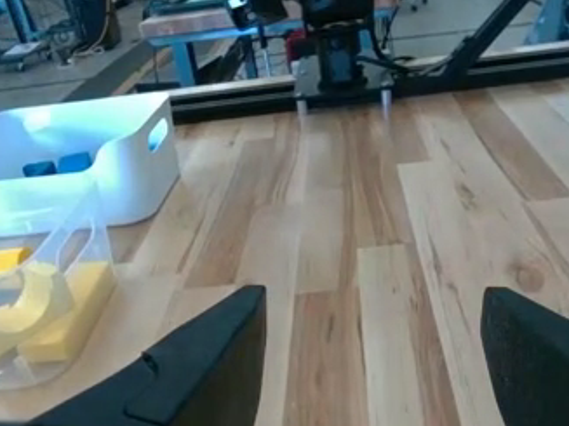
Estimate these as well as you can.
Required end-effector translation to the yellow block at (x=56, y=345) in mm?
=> 181 left / 136 down / 200 forward
